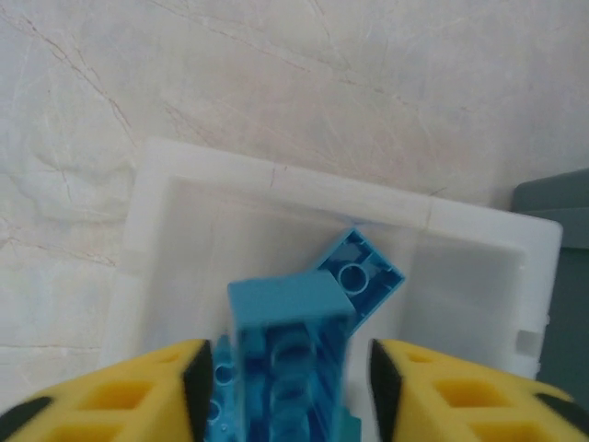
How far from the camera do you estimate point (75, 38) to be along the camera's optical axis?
17.3cm

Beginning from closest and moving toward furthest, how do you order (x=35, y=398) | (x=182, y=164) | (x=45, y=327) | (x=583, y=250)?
1. (x=35, y=398)
2. (x=182, y=164)
3. (x=583, y=250)
4. (x=45, y=327)

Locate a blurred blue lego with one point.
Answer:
(290, 354)

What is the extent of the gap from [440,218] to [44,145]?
7.04 inches

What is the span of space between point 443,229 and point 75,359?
17.3 cm

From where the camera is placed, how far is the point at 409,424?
6.6 cm

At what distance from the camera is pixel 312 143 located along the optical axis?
0.17 m

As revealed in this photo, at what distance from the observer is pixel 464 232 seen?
0.10m

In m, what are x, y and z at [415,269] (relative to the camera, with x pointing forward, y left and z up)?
(0.169, -0.059, -0.022)

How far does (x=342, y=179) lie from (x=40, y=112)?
15.9 cm

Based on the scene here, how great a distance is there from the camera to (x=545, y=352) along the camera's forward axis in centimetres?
14.3

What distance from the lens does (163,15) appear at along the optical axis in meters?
0.17

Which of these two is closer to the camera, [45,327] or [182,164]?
[182,164]

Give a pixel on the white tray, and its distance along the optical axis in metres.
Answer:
(276, 177), 0.098 metres

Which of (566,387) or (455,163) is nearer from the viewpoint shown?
(566,387)

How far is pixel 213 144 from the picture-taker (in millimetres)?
174

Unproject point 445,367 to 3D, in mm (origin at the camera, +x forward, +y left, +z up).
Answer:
(71, -31, -29)

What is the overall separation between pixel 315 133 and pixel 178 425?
13.9 cm

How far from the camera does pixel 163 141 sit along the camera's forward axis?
0.10 metres
